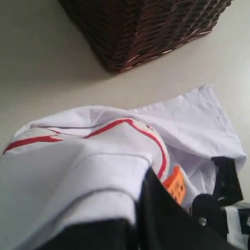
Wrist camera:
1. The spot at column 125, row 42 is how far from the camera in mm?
The spot at column 125, row 42 sits 403 mm from the camera.
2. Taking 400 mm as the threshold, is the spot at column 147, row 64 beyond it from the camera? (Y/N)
Y
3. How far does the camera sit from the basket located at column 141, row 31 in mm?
The basket located at column 141, row 31 has a depth from the camera of 387 mm.
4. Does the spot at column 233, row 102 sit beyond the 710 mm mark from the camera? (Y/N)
N
